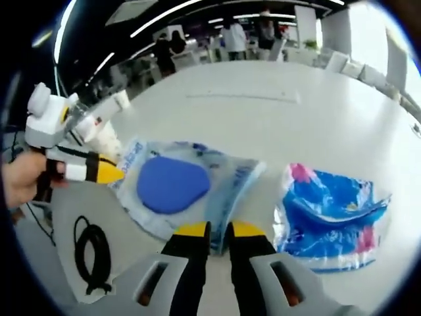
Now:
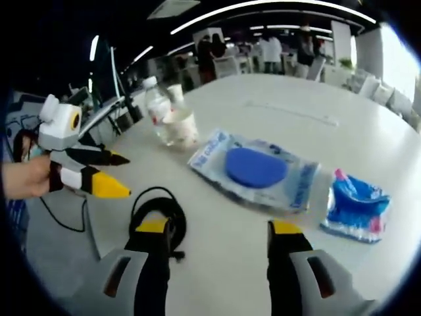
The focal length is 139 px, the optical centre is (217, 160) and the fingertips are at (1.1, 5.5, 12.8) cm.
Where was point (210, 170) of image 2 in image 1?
[126, 191]
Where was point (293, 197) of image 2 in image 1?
[215, 226]
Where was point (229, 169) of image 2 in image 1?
[139, 190]
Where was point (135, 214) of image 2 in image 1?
[77, 247]
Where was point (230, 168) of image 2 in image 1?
[140, 189]
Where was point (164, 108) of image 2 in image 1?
[87, 124]
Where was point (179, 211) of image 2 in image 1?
[104, 242]
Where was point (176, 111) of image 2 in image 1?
[100, 125]
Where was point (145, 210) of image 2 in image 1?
[82, 242]
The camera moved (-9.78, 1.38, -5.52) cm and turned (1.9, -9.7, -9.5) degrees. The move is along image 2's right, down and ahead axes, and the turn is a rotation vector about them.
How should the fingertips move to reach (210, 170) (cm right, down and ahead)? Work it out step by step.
Same point in image 1: (126, 191)
Lens distortion: too large to triangulate
Depth ≈ 24.1 cm
Right of the camera = (x - centre x) · depth / focal length = (210 - 217) · 24.1 / 139 = -1.2 cm
Down from the camera = (y - centre y) · depth / focal length = (170 - 160) · 24.1 / 139 = 1.7 cm
From the fingertips = (right, down, depth) - fingertips = (-1.2, 1.7, 24.1) - (1.1, 5.5, 12.8) = (-2.3, -3.8, 11.3) cm
Between the fingers? no
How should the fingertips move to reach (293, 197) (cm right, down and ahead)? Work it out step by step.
Same point in image 1: (215, 226)
Lens distortion: too large to triangulate
Depth ≈ 16.3 cm
Right of the camera ≈ 10.2 cm
Down from the camera ≈ 4.9 cm
From the fingertips = (right, down, depth) - fingertips = (10.2, 4.9, 16.3) - (1.1, 5.5, 12.8) = (9.1, -0.6, 3.5) cm
Between the fingers? no
